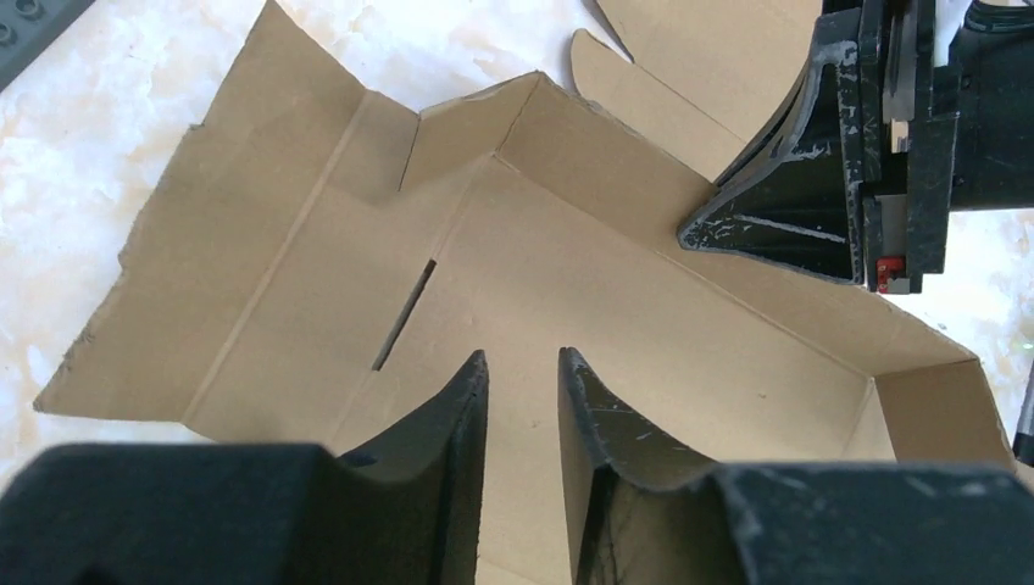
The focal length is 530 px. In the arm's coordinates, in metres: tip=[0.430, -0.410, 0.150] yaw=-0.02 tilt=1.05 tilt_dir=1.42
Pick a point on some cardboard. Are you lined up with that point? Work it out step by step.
Cardboard: pixel (485, 212)
Spot straight below the gripper: (470, 369)
Error right in the image ≈ 0.005 m
Error up in the image ≈ 0.082 m
Image right, in the arm's axes = (cos(yaw), sin(yaw)) = (cos(-0.02), sin(-0.02)) = (1.000, -0.020)
Image up, in the arm's axes = (-sin(yaw), cos(yaw)) = (0.020, 1.000)
Move = error right * image right + error up * image up = 0.005 * (1.000, -0.020) + 0.082 * (0.020, 1.000) = (0.007, 0.082) m
New position = tip + move = (0.430, -0.410) + (0.007, 0.082) = (0.437, -0.328) m
Length of the move = sqrt(0.007^2 + 0.082^2) = 0.082 m
Lined up (within 0.02 m)? 0.082 >= 0.02, so no
